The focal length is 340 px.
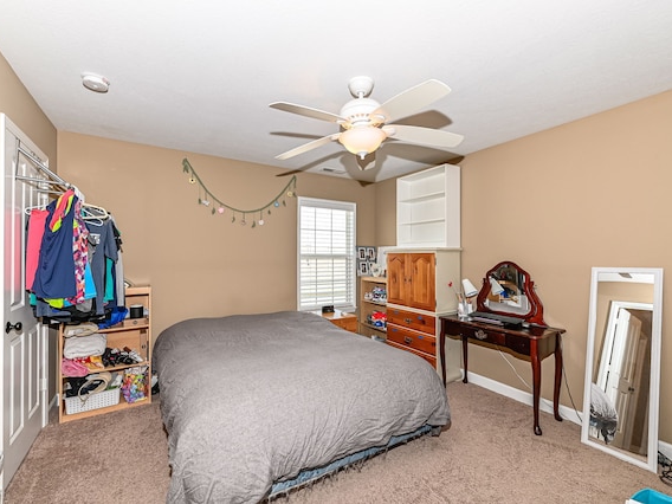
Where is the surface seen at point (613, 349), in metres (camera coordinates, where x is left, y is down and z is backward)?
(-2.11, 0.74, -2.64)

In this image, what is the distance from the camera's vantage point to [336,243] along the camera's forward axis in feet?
16.1

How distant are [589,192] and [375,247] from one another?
2.80 metres

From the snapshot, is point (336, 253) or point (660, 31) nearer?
point (660, 31)

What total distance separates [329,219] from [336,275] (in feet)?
2.65

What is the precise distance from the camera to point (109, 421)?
9.13 feet

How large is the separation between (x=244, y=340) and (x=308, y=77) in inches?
82.0

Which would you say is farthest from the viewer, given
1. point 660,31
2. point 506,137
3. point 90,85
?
point 506,137

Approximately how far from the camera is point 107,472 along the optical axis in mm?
2145

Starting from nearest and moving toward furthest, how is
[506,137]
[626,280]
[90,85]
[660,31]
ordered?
1. [660,31]
2. [90,85]
3. [626,280]
4. [506,137]

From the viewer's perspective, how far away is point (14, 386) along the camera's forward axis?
2.10m

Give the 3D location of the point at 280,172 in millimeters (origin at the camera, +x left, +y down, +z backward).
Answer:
(725, -1044, -4406)

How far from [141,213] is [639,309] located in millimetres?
4457

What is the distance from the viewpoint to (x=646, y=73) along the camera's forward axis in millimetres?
2221

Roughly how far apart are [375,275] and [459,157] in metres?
1.86

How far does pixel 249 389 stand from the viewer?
1891 mm

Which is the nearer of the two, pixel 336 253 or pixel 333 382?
pixel 333 382

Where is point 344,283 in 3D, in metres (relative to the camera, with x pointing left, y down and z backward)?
(-0.12, 0.46, -4.97)

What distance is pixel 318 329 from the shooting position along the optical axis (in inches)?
127

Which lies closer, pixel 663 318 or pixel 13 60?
pixel 13 60

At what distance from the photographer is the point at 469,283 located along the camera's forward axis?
12.1 feet

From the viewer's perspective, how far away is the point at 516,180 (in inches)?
134

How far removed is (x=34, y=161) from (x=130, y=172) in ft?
4.29
